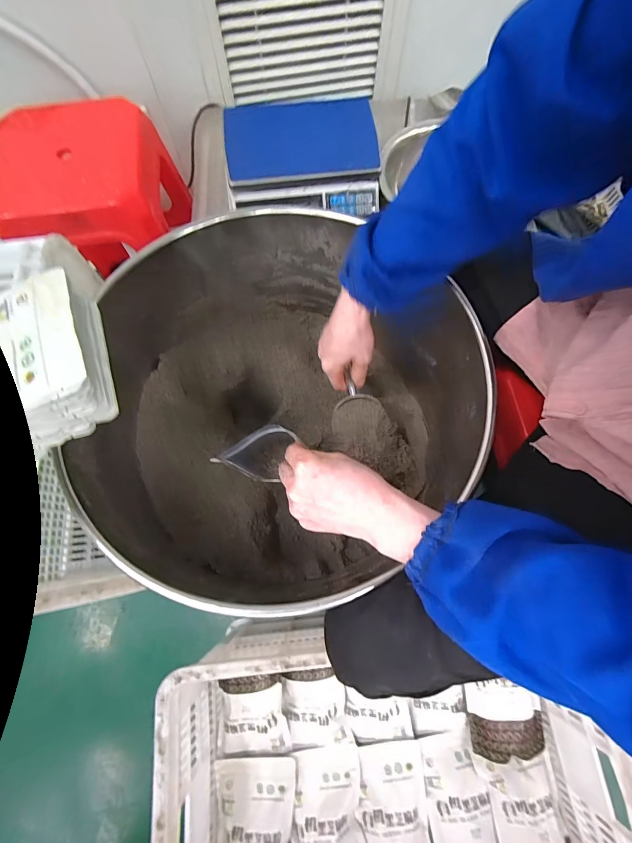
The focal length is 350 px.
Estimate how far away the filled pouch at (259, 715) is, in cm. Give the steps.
Opposite edges: (256, 676), (256, 754)
Physical size ≈ 13.5 cm
Apparent size = 754 − 676 = 78 px
Distance from the camera = focal length × physical size ÷ apparent size = 350 × 13.5 ÷ 78 = 60.6 cm
